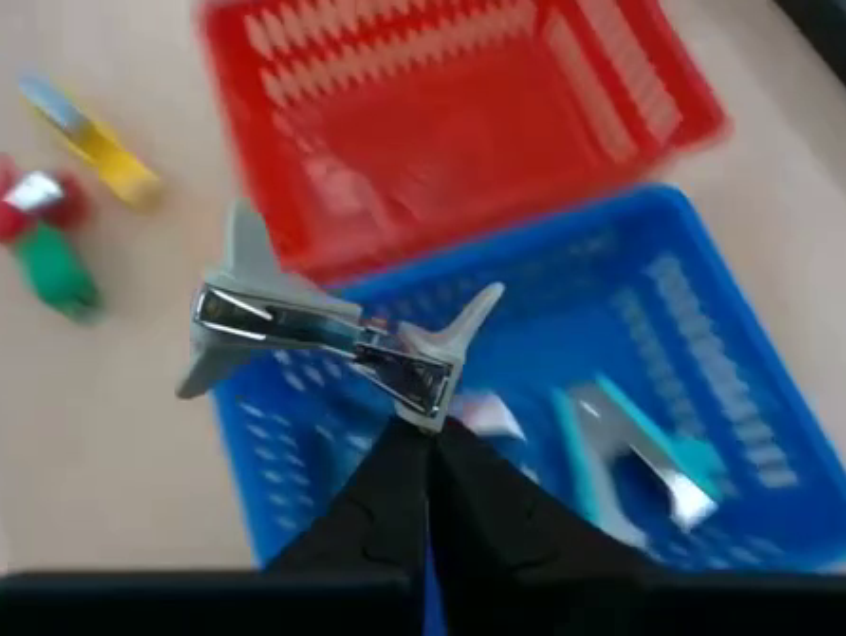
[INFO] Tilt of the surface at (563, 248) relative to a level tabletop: 78 degrees
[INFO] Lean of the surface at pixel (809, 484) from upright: 11 degrees
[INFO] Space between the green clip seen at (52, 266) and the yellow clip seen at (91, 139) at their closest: 0.03m
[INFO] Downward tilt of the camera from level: 70 degrees
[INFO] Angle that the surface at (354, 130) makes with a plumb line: 89 degrees
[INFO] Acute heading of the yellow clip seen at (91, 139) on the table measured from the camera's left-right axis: 42 degrees
